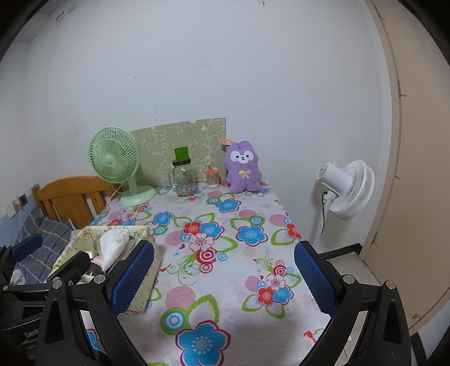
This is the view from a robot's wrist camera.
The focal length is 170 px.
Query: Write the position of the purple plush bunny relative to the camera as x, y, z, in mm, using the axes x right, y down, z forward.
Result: (78, -63, 644)
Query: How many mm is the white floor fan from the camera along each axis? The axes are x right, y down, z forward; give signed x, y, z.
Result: (550, -36, 602)
